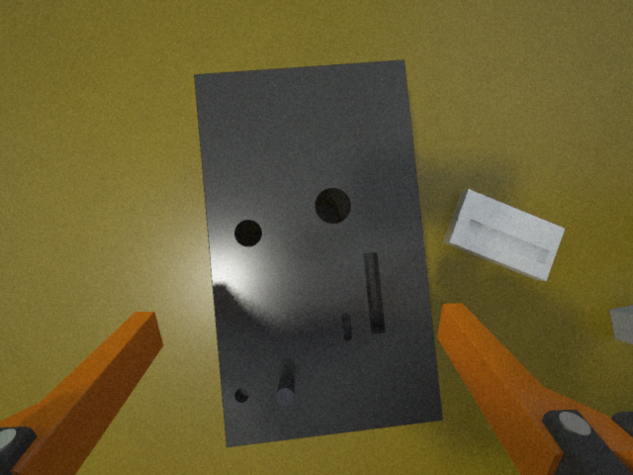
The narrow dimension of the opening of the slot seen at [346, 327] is 0.4 centimetres.
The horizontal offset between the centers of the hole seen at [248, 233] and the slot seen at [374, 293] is 6.7 centimetres.
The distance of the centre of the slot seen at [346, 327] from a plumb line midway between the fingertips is 2.5 centimetres.
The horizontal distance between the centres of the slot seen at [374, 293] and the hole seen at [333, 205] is 4.7 centimetres.
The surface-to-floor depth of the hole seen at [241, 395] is 0.6 centimetres.
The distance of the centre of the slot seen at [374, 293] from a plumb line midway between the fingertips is 3.5 centimetres.
